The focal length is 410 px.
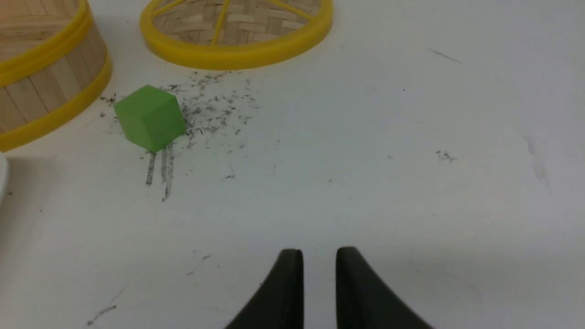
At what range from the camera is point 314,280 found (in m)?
0.242

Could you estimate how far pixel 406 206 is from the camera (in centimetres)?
28.1

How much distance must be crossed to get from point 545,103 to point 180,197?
0.312 meters

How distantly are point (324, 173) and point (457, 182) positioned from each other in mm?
94

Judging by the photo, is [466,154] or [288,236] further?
[466,154]

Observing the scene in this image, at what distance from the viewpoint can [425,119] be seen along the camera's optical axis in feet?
1.143

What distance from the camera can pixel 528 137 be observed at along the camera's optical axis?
1.072ft

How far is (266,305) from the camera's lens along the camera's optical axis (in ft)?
0.276

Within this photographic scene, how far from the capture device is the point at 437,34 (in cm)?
46.0

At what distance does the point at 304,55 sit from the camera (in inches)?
17.30

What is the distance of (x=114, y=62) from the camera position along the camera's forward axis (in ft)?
1.453

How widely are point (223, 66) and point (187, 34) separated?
0.191ft

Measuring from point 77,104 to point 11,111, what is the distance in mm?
55

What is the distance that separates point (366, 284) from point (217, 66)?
367mm

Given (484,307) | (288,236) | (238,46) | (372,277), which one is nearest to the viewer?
(372,277)

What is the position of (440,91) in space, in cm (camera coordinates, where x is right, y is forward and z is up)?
(12.7, 37.9, 7.4)

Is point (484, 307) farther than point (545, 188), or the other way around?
point (545, 188)

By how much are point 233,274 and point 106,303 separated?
2.85 inches

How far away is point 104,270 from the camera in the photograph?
25.3cm

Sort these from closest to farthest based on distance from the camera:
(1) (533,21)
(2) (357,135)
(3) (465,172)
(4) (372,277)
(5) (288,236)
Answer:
1. (4) (372,277)
2. (5) (288,236)
3. (3) (465,172)
4. (2) (357,135)
5. (1) (533,21)

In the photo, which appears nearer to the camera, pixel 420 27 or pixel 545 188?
pixel 545 188

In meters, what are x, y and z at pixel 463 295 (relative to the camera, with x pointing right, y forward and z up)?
(0.090, 0.232, -0.069)

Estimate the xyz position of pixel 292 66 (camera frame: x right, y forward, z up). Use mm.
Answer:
(-9, 423, 108)
